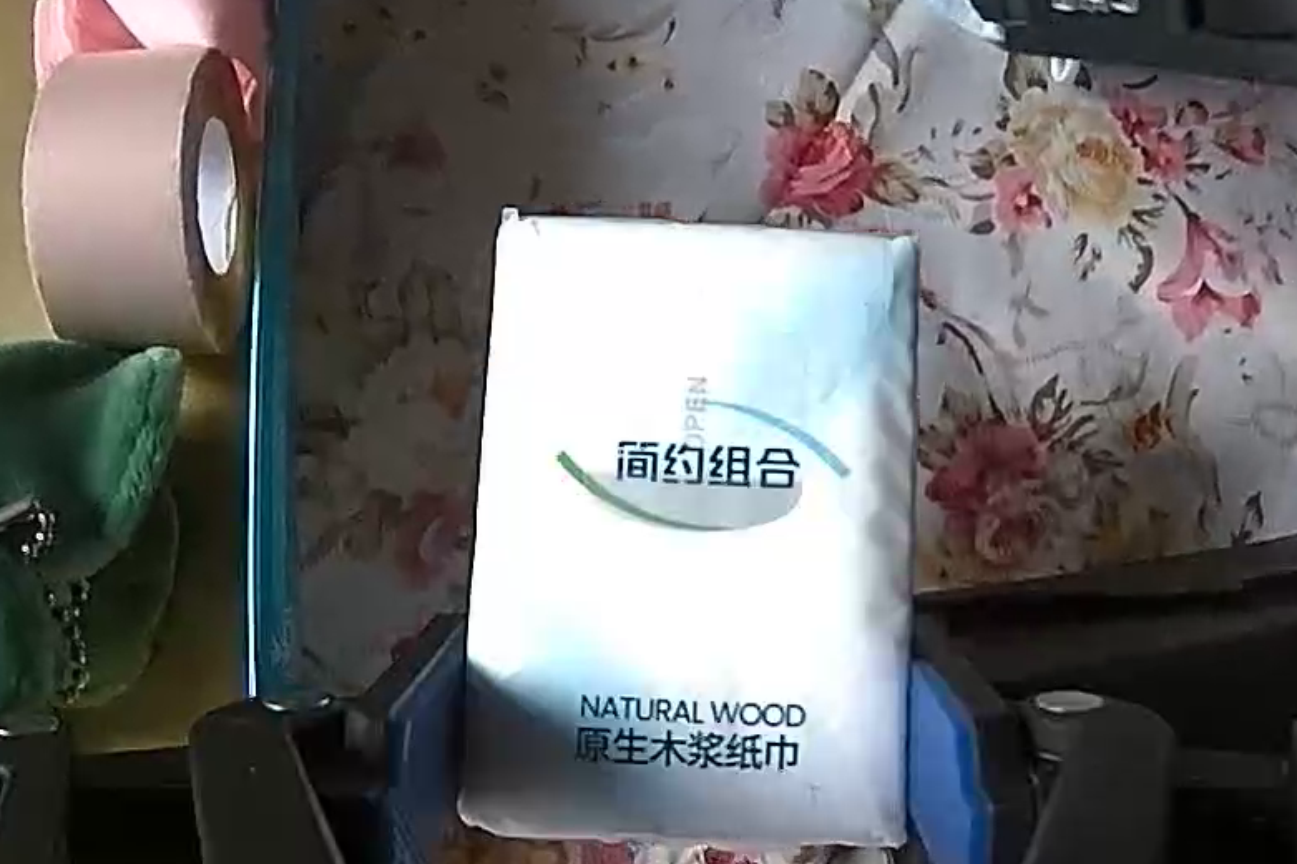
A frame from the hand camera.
Which would survive longer if the image were gradually cropped from the right: the white tissue pack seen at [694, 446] or the tape roll? Answer: the tape roll
Once the picture is given a quarter turn to the right, is the white tissue pack positioned higher or lower than the tape roll? Answer: lower
Suppose a haze effect is added that grows stronger toward the top of the picture; which of the tape roll or the white tissue pack looks hazier? Answer: the tape roll
If this image loads line by line from the top down, which of the tape roll or the white tissue pack appears on screen first? Answer: the tape roll
